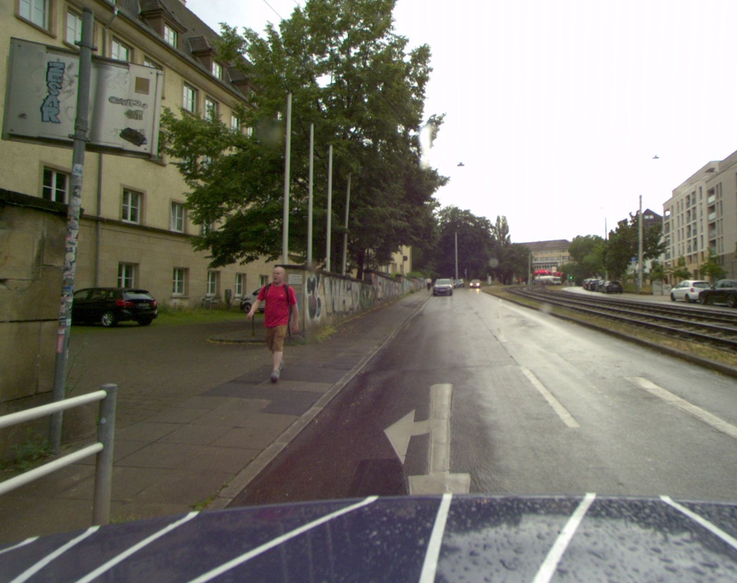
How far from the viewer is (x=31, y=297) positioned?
4.15 m

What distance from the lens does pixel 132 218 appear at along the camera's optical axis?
89.6 ft

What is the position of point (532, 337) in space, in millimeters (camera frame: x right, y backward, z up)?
(4525, -10886, -1267)

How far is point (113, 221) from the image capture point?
23936 millimetres

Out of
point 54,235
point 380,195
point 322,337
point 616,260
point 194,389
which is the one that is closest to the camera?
point 54,235

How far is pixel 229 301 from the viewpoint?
30.5 metres

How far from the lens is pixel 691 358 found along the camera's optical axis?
6.84m

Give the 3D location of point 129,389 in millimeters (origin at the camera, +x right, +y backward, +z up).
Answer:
(-3461, -7244, -1471)

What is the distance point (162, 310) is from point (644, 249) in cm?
4468

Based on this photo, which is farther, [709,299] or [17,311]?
[709,299]

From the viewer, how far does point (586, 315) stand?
644 inches

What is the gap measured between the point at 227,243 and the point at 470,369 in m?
14.0

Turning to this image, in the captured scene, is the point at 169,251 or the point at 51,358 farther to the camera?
the point at 169,251

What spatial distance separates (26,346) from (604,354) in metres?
8.81

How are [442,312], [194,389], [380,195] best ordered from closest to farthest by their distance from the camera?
[194,389], [380,195], [442,312]

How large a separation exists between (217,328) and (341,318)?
655 cm

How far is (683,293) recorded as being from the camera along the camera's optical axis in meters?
25.4

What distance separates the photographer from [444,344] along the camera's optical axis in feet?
35.7

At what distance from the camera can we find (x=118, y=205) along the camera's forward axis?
80.1 ft

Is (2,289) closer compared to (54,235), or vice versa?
(2,289)

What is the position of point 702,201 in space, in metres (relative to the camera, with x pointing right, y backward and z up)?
(59.02, -64.54, 15.82)

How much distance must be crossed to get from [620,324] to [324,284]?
9.93 metres

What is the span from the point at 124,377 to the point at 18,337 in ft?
15.0
